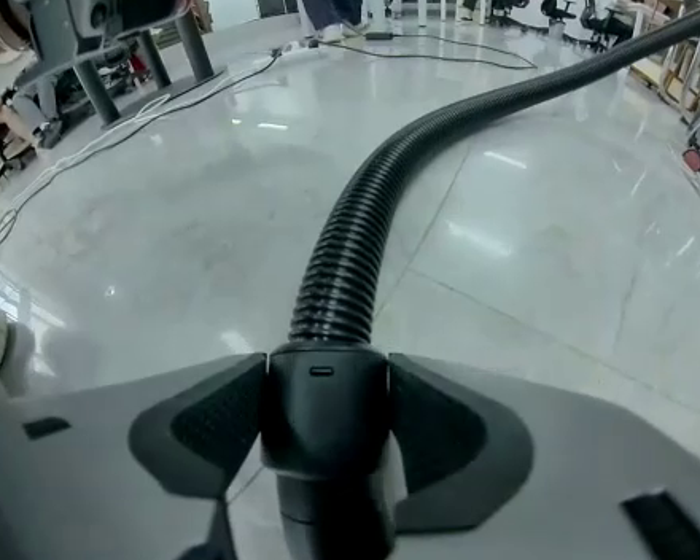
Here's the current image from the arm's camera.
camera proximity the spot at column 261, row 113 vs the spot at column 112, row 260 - the spot at column 112, row 260
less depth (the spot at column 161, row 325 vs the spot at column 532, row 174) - the spot at column 161, row 325
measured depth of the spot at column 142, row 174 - 10.2 inches
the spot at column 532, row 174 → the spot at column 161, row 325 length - 14.3 inches
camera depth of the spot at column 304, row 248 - 6.9 inches
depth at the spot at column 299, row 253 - 6.8 inches
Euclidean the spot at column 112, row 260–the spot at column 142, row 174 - 6.9 inches
